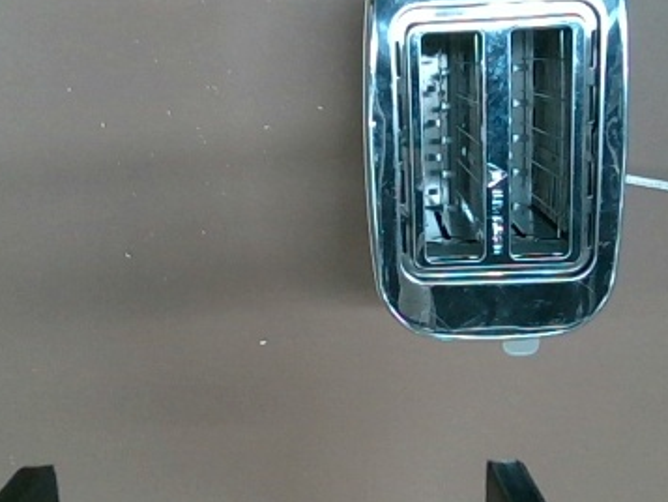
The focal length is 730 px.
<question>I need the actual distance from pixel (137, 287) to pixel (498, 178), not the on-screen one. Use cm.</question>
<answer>36 cm.</answer>
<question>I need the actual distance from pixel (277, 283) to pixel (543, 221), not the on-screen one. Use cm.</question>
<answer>25 cm.</answer>
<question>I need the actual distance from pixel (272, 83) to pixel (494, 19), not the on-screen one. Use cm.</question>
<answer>24 cm.</answer>
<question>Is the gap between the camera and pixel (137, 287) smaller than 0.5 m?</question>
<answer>No.</answer>
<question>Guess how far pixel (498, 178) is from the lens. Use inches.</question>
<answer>17 in.</answer>
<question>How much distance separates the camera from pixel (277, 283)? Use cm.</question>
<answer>64 cm.</answer>
